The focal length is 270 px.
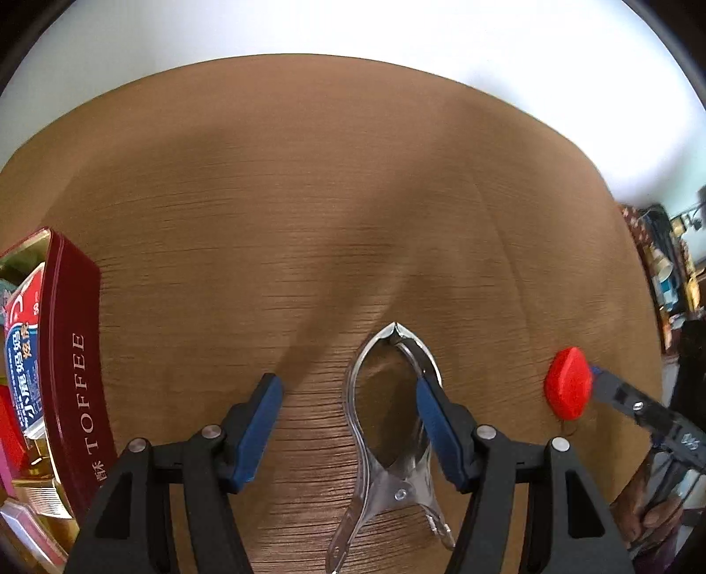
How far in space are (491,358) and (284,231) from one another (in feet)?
0.514

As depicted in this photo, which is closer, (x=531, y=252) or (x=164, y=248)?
(x=164, y=248)

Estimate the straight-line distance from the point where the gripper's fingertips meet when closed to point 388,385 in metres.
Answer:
0.025

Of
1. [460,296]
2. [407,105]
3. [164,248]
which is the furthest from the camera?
[407,105]

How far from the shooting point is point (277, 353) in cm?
13.7

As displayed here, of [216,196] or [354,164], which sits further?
[354,164]

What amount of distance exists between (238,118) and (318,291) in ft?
0.540

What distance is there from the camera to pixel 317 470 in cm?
12.2

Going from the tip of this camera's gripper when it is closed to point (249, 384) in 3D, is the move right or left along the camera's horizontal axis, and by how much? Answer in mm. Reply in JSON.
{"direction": "left", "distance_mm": 51}

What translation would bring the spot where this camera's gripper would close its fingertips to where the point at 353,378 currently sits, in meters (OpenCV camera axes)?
(0.002, 0.003, 0.003)

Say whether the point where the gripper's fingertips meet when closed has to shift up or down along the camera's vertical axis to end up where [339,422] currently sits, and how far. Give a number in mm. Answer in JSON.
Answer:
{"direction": "down", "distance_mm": 27}

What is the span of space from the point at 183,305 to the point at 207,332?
0.85 inches

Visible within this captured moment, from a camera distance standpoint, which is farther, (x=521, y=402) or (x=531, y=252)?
(x=531, y=252)

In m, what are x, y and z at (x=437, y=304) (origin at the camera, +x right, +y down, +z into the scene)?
(0.056, 0.001, 0.164)

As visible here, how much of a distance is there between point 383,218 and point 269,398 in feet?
0.449

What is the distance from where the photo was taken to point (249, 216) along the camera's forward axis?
0.155 meters

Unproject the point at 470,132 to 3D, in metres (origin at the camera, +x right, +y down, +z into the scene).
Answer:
(0.140, -0.197, 0.245)

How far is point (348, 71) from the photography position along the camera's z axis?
0.235 metres

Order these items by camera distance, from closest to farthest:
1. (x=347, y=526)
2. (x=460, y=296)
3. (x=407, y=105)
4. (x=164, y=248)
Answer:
(x=347, y=526) → (x=164, y=248) → (x=460, y=296) → (x=407, y=105)

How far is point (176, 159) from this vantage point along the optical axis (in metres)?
0.151

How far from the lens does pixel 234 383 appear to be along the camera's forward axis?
0.128m

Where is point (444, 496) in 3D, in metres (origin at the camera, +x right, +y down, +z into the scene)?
(0.057, 0.115, 0.125)

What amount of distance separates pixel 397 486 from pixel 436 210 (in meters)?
0.186

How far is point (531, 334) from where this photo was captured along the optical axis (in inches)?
6.83

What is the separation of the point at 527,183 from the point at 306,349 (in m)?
0.294

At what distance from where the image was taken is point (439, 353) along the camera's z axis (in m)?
0.155

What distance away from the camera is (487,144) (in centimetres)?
24.5
